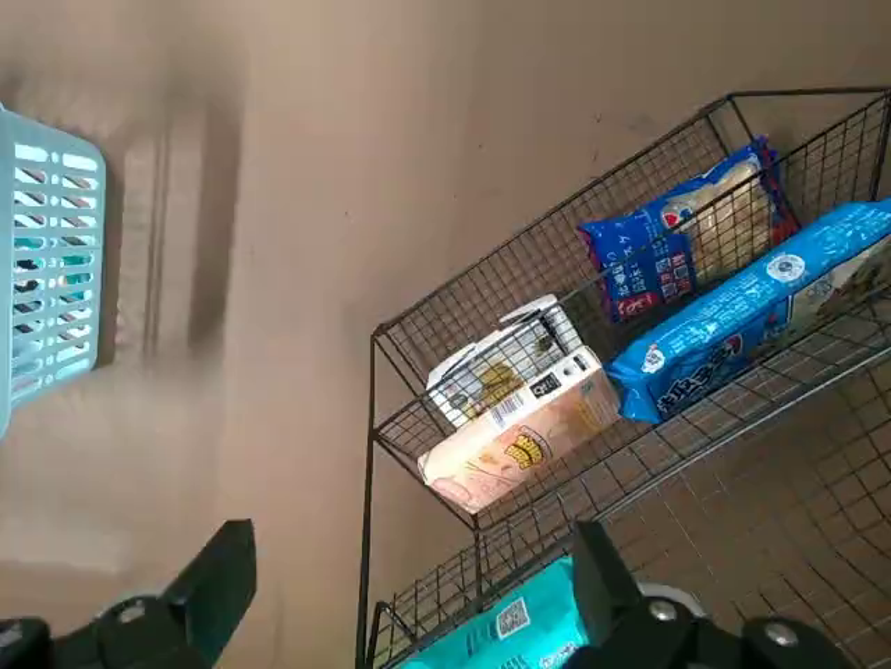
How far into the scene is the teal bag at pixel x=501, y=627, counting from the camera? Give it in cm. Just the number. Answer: 23.1
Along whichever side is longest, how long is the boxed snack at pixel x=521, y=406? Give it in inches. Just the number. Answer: 5.9
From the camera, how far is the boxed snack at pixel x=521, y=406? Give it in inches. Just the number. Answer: 15.4
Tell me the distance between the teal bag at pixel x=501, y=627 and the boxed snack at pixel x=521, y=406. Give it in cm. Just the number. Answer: 18.0
